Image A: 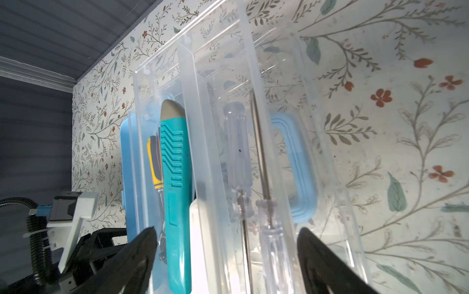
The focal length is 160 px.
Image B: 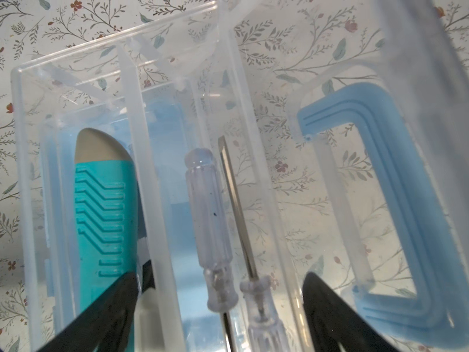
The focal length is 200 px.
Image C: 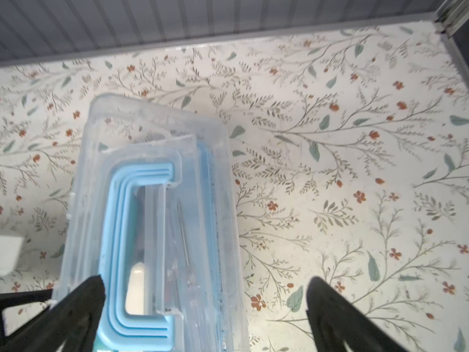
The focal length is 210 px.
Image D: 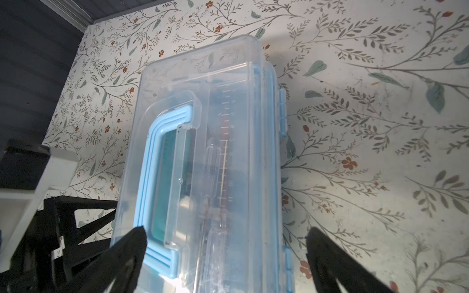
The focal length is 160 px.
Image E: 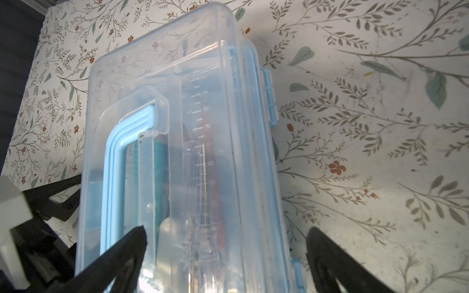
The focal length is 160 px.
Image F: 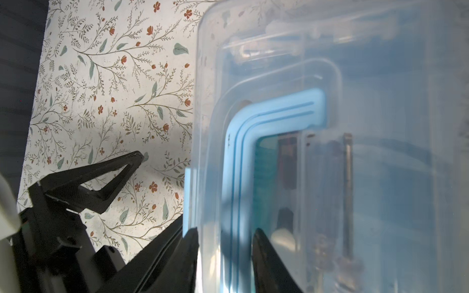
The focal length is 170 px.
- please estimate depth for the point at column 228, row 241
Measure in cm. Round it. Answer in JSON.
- {"answer_cm": 10}
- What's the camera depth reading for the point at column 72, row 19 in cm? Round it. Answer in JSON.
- {"answer_cm": 37}
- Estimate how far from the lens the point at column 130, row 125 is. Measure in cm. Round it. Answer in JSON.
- {"answer_cm": 30}
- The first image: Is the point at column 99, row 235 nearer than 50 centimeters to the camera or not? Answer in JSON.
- {"answer": true}
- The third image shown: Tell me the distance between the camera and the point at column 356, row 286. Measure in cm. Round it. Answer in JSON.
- {"answer_cm": 30}
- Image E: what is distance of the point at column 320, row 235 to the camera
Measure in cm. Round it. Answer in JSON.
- {"answer_cm": 9}
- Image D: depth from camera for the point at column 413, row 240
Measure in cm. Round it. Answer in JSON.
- {"answer_cm": 16}
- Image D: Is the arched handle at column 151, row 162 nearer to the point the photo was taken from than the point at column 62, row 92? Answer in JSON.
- {"answer": true}
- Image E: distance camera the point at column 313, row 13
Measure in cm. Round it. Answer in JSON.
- {"answer_cm": 21}
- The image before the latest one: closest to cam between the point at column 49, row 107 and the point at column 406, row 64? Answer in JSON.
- {"answer": "point at column 406, row 64"}
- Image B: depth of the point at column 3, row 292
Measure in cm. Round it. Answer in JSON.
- {"answer_cm": 24}
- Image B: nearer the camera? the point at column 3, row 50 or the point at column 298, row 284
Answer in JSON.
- {"answer": "point at column 298, row 284"}
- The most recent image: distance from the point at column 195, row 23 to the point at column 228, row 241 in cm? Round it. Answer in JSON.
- {"answer_cm": 28}
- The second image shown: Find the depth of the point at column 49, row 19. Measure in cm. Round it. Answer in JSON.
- {"answer_cm": 29}
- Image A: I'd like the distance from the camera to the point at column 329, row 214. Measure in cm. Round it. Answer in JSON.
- {"answer_cm": 19}
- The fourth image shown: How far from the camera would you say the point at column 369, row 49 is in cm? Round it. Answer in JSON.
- {"answer_cm": 22}
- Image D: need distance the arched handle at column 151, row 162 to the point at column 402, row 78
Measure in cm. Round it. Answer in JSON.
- {"answer_cm": 30}
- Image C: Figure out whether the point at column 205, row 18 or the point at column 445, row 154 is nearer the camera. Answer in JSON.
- {"answer": "point at column 445, row 154"}
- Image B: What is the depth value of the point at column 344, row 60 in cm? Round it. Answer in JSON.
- {"answer_cm": 27}
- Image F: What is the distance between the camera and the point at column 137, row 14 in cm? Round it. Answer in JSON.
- {"answer_cm": 30}
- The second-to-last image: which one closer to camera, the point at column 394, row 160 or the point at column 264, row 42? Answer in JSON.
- {"answer": "point at column 394, row 160"}
